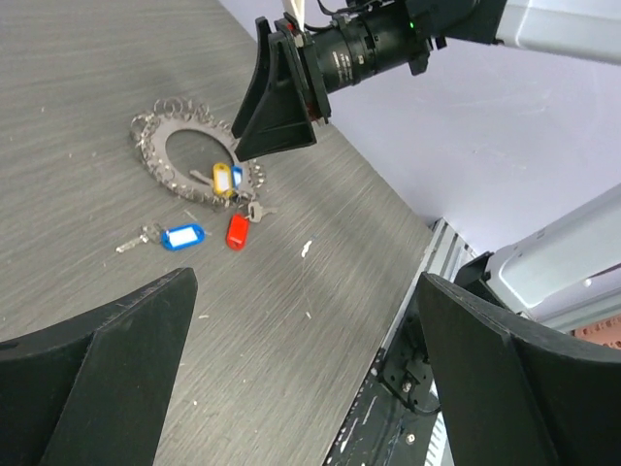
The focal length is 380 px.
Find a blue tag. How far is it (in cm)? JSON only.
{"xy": [188, 235], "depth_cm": 39.2}
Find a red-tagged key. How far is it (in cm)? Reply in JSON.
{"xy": [240, 223], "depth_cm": 43.6}
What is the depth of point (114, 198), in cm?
36.9
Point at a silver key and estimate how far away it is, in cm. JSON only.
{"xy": [257, 211], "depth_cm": 47.0}
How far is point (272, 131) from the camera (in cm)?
35.9
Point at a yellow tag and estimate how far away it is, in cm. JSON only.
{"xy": [223, 180], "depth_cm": 45.1}
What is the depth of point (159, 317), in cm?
11.4
